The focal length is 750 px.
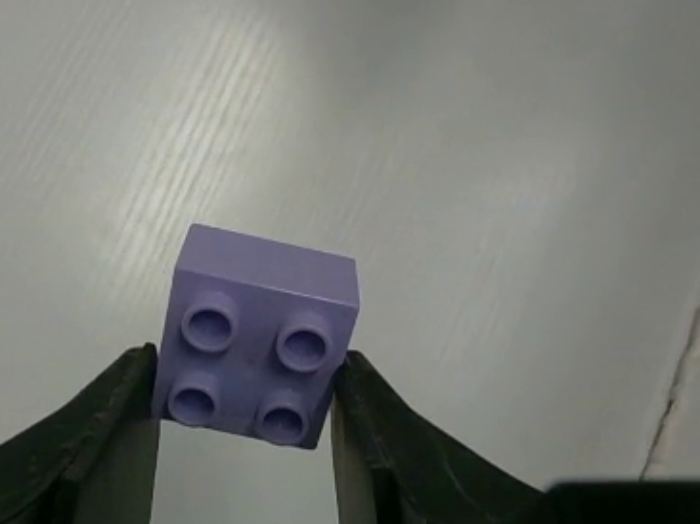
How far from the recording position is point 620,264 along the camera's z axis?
0.396m

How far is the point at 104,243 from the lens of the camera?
32.8 centimetres

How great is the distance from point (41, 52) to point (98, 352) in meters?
0.139

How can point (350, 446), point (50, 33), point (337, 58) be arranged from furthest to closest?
point (337, 58) → point (50, 33) → point (350, 446)

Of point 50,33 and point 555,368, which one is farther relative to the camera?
point 555,368

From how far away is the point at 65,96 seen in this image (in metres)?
0.331

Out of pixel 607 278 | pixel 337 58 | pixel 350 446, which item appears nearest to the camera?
pixel 350 446

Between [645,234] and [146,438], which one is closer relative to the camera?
[146,438]

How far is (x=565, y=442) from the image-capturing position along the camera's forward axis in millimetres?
376

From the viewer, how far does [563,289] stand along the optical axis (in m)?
0.386

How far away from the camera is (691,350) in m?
0.399

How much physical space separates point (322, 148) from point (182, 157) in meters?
0.067

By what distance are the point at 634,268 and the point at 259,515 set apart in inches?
8.87

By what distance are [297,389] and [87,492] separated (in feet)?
0.157

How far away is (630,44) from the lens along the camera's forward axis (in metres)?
0.414

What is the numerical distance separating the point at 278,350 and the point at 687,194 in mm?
350

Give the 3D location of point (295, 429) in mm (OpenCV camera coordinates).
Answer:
(-10, 30, 132)

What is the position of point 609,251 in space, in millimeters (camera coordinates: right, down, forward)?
(131, -5, 395)

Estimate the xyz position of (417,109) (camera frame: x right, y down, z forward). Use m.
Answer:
(0.033, -0.075, 0.376)

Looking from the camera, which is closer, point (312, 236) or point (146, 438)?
point (146, 438)

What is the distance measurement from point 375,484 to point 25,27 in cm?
31.9

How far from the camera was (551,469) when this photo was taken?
1.220 feet

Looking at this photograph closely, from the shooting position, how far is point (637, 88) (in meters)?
0.411
